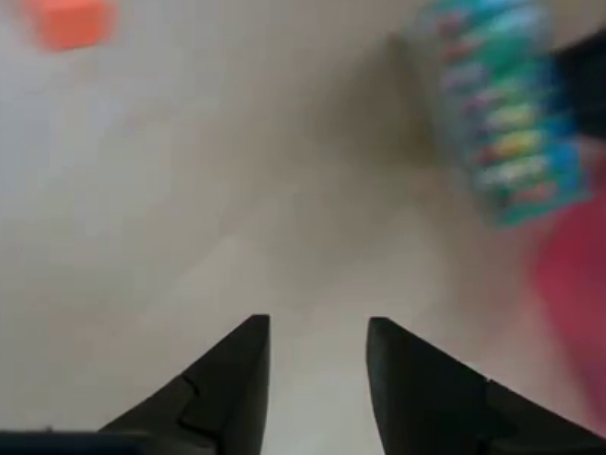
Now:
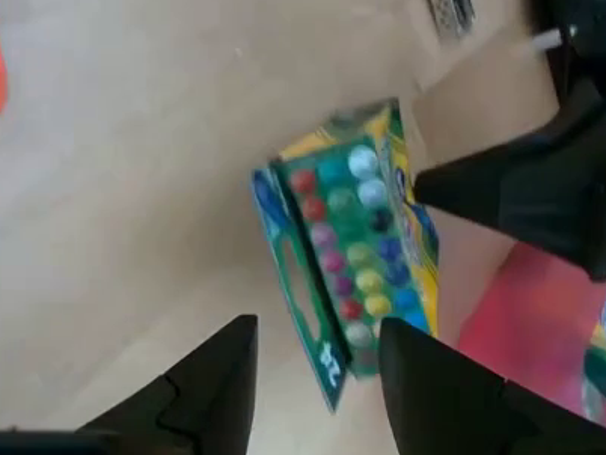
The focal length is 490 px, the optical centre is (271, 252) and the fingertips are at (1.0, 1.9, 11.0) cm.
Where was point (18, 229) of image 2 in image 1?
[126, 138]
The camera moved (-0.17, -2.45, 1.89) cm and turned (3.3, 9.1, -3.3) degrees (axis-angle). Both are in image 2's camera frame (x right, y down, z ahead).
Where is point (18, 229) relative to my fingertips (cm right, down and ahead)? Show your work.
In image 1: (126, 138)
Lens distortion: small
With the camera's turn undone = (126, 138) rotated by (-3.3, -9.1, 3.3) degrees = (45, 151)
Parallax in y = 151 - 229 = -78 px
Pixels from centre = 151 - 252 = -101 px
Depth = (focal length * move down - pixels from centre * move ahead) / parallax = (490 * (-2.45) - (-101) * 1.89) / (-78) = (-1200.5 - (-190.89)) / (-78) = -1009.61 / (-78) = 12.9 cm
Right of the camera = (x - centre x) * depth / focal length = (18 - 271) * 12.9 / 490 = -6.7 cm
Down from the camera = (y - centre y) * depth / focal length = (229 - 252) * 12.9 / 490 = -0.6 cm
Offset = (right, down, depth) - fingertips = (-6.7, -0.6, 12.9) - (1.0, 1.9, 11.0) = (-7.7, -2.5, 1.9) cm
Between the fingers? no
